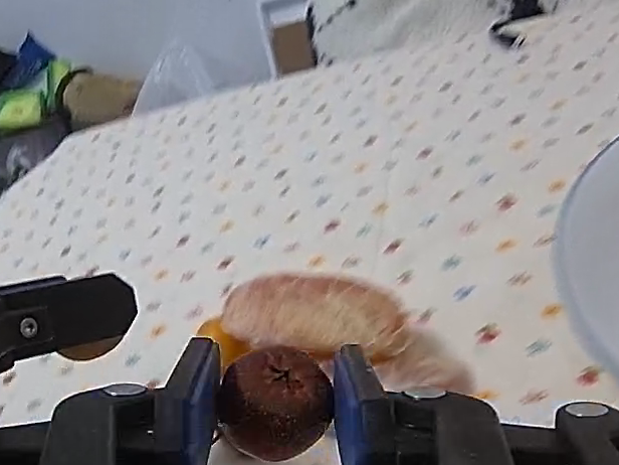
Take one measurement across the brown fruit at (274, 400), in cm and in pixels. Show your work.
Physical size ≈ 2.0 cm
Opposite edges: (274, 347), (274, 460)
Apparent size = 460 - 347 = 113 px
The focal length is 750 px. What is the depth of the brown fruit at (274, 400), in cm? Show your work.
Distance = focal length * physical size / apparent size = 750 * 2.0 / 113 = 13.3 cm
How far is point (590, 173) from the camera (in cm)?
26.6
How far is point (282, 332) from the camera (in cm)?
26.5
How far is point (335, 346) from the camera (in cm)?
25.4
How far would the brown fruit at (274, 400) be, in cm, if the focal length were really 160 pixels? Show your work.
Distance = focal length * physical size / apparent size = 160 * 2.0 / 113 = 2.8 cm
